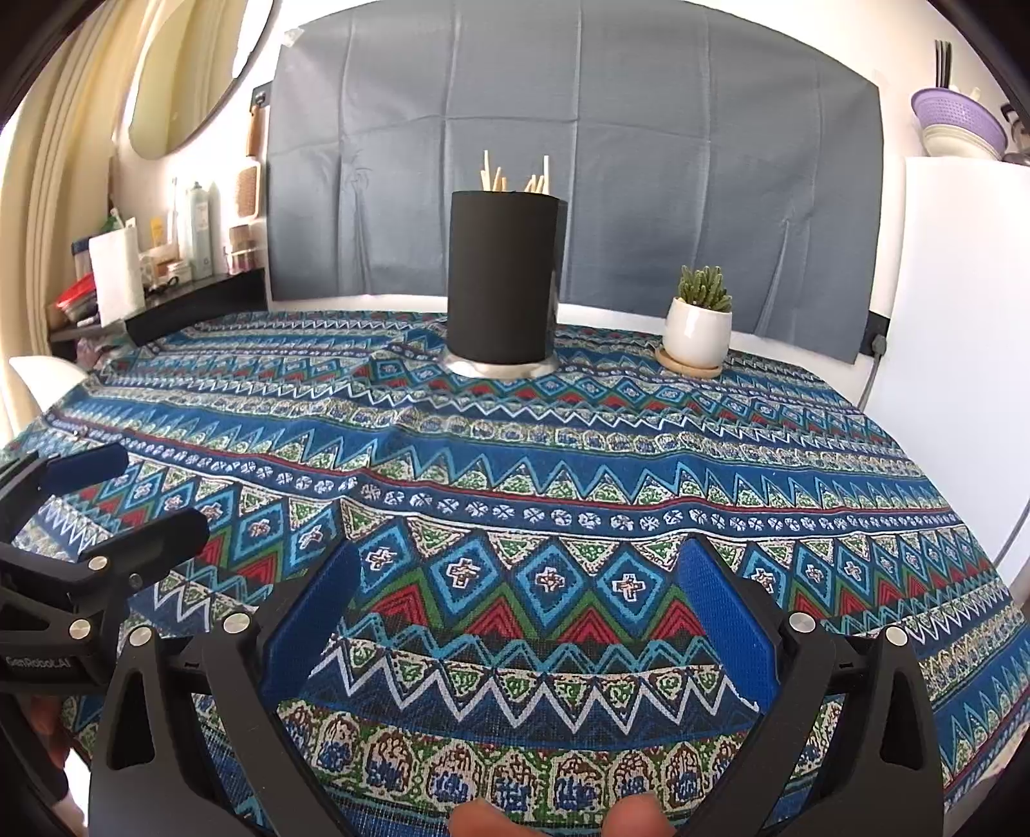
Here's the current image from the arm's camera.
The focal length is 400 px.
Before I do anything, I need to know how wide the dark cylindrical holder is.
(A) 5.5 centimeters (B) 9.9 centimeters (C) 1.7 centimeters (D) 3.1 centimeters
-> B
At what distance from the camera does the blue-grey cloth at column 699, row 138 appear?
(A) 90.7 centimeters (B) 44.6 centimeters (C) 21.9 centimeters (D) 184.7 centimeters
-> B
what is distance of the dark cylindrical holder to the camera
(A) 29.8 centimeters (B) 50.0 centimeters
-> A
